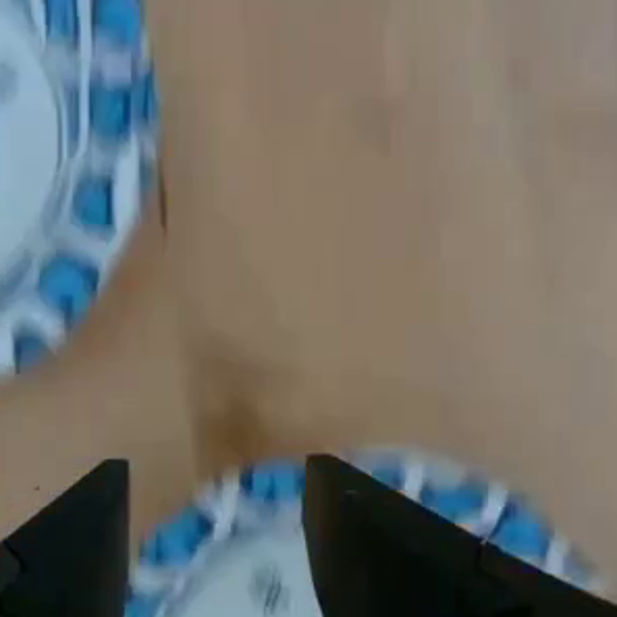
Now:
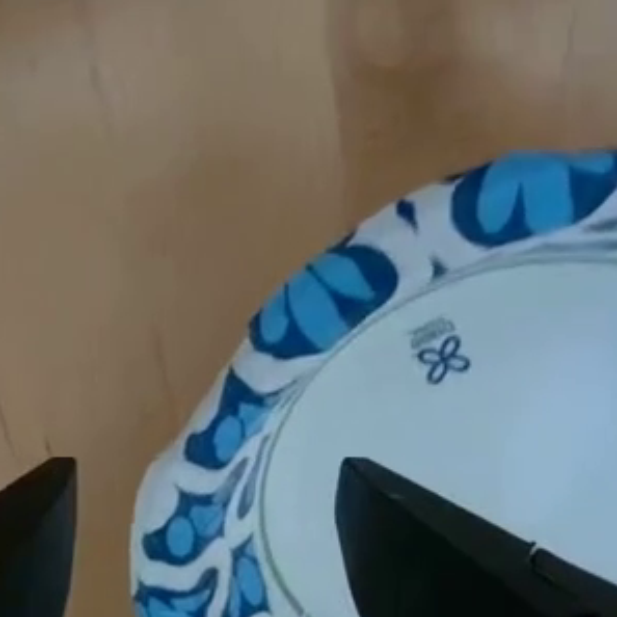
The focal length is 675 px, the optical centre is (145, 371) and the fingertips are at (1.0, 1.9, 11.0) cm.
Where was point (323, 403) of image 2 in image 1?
out of view
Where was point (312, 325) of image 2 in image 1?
[173, 553]
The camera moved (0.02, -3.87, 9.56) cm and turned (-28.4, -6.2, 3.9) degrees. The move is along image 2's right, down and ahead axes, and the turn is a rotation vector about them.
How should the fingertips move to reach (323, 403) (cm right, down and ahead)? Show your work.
Match in image 1: out of view, so can't triangulate
Estimated depth ≈ 16.7 cm
Right of the camera = (x - centre x) × depth / focal length = (323 - 145) × 16.7 / 675 = 4.4 cm
Down from the camera = (y - centre y) × depth / focal length = (403 - 371) × 16.7 / 675 = 0.8 cm
Offset = (right, down, depth) - fingertips = (4.4, 0.8, 16.7) - (1.0, 1.9, 11.0) = (3.4, -1.1, 5.7) cm
Would the fingertips close on that exact spot? no
